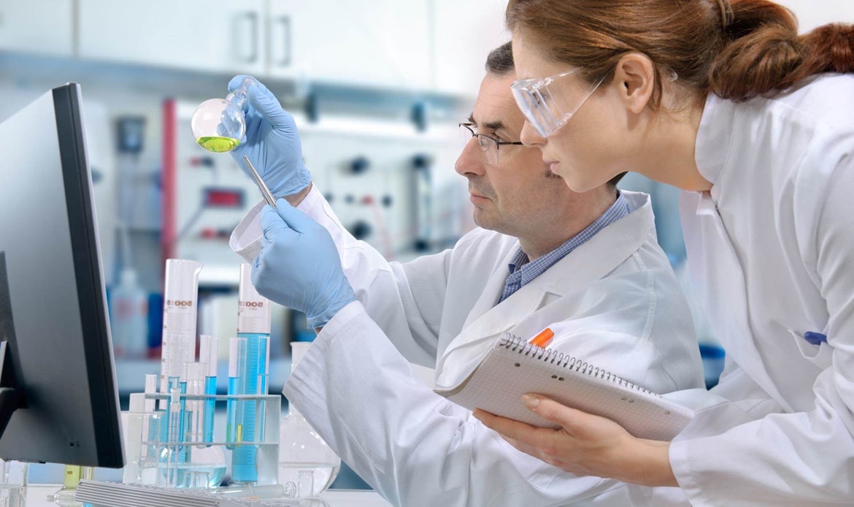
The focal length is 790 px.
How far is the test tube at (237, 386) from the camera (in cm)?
132.8
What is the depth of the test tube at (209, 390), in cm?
132.8
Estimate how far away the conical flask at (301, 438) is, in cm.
146.2
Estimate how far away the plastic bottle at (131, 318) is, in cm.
264.8
